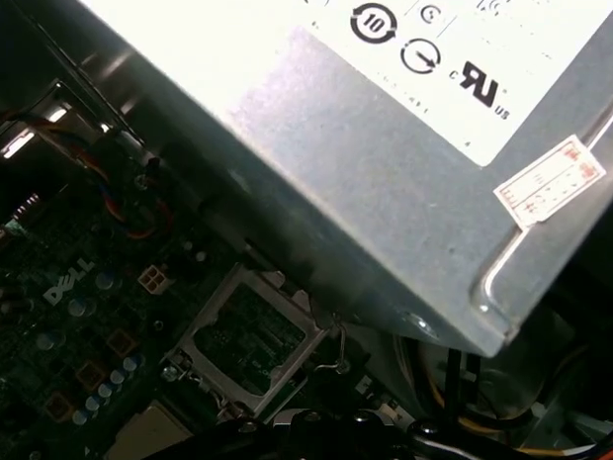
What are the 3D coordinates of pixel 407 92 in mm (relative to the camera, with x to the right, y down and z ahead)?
(14, -19, 55)

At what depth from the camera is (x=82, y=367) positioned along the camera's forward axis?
171mm

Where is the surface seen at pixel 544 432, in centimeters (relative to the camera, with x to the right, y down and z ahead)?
(11.5, 9.8, 18.6)

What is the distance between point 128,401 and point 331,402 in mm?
93

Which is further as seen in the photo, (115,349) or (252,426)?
(115,349)

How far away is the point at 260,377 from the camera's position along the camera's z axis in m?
0.181

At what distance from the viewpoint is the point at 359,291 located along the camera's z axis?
8.0 centimetres

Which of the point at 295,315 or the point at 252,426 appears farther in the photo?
the point at 295,315

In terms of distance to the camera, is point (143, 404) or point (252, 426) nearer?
point (252, 426)

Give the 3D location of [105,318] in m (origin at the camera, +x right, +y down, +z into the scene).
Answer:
(-0.095, 0.042, 0.182)

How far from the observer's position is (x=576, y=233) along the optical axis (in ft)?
0.170

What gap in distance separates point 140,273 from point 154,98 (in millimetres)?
130

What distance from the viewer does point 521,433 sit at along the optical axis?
175 mm

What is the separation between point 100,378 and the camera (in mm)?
171

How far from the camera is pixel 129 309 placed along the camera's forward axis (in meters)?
0.183

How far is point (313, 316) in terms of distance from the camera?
175mm

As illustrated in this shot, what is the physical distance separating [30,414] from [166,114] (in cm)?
17.0

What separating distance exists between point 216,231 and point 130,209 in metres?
0.044

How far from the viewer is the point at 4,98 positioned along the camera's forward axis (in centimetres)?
14.8

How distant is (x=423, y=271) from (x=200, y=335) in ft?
0.503

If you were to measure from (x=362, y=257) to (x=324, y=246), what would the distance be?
0.58 inches
